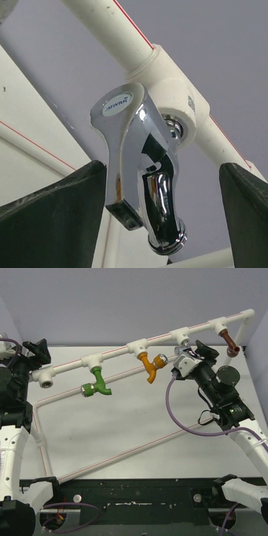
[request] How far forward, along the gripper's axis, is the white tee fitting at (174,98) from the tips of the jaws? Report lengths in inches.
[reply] approx. 1.9 inches
